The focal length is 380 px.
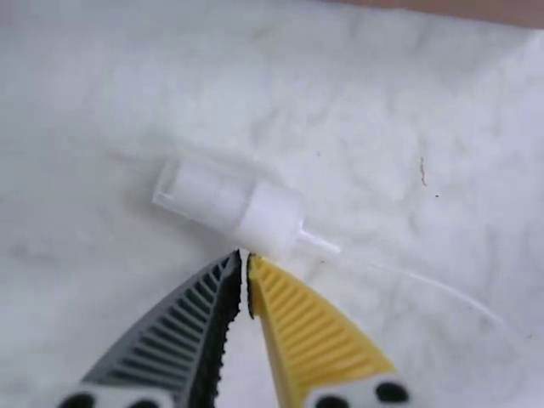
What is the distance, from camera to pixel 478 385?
0.168 metres

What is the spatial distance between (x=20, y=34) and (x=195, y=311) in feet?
0.329

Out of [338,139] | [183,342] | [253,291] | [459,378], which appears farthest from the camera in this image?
[459,378]

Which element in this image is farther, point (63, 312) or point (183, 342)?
point (63, 312)

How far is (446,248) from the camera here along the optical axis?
15.6 cm

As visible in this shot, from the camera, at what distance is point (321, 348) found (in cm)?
9.3

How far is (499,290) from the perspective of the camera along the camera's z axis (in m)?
0.163

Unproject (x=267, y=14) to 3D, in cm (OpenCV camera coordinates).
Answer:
(-0.2, -6.5, 13.0)

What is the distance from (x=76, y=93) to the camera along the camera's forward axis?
12.3 centimetres

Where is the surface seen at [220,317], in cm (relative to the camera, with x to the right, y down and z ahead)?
(-1.4, 3.1, 10.6)

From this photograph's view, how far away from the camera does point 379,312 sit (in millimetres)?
154

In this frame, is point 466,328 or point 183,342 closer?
point 183,342

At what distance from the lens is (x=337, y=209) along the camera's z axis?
145 mm

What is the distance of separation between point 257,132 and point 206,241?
0.142 feet

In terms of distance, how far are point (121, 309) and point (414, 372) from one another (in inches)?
4.72

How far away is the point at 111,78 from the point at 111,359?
0.086m

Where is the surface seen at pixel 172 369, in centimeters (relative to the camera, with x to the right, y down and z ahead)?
(-2.1, 3.5, 8.3)

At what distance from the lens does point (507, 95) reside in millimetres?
151

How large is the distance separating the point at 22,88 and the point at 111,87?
27 millimetres

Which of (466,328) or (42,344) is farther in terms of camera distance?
(466,328)

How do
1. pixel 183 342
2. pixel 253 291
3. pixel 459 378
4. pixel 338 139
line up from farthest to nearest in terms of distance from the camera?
pixel 459 378, pixel 338 139, pixel 253 291, pixel 183 342

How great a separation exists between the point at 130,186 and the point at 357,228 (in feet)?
0.275

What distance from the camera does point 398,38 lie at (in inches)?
5.51
